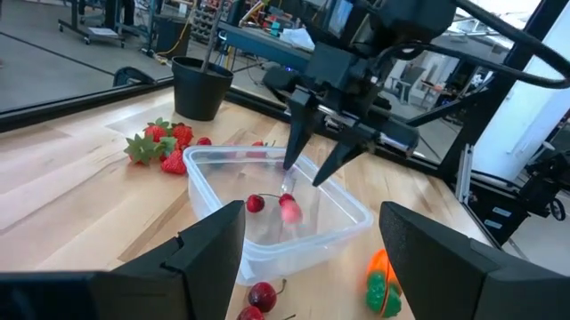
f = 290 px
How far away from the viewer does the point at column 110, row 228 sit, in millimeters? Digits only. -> 269
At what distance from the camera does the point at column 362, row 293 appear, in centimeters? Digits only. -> 30
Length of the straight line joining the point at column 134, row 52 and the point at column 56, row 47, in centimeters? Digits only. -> 86
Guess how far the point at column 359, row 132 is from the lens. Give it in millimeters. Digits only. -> 281
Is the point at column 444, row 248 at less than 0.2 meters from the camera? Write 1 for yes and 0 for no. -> 1
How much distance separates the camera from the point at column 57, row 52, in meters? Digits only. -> 2.76
